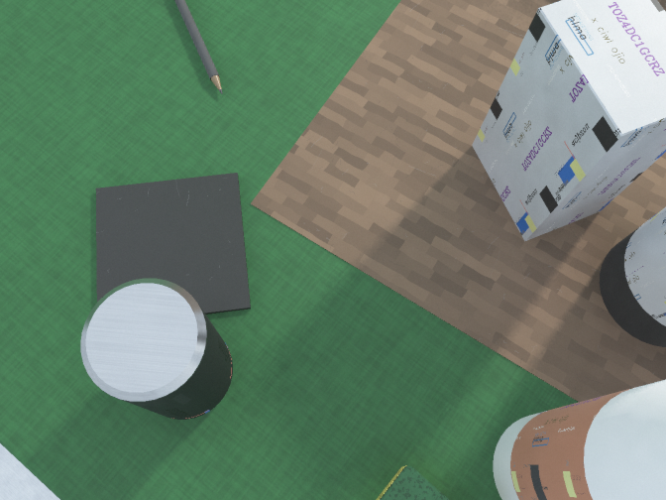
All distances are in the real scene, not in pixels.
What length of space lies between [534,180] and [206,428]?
0.28 meters

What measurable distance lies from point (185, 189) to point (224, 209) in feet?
0.12

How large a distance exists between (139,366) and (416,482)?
7.57 inches

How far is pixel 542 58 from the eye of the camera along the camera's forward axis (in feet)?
1.21

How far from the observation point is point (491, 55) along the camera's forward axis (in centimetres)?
53.4

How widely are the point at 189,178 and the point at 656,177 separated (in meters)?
0.37

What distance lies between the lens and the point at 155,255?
0.46 m

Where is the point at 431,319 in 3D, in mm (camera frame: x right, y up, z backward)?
(72, -51, -454)

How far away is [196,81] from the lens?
0.52 metres

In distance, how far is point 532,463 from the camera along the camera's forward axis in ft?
1.13

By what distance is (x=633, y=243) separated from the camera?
0.42 meters

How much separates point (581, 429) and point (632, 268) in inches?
6.54

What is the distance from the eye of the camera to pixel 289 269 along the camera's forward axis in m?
0.46

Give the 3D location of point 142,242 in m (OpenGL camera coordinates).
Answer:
(-0.144, 0.006, -0.463)

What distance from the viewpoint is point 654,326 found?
1.393 ft

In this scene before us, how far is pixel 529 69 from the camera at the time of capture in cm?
38.5

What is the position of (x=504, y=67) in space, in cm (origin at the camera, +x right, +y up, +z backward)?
(14.7, 15.6, -53.0)
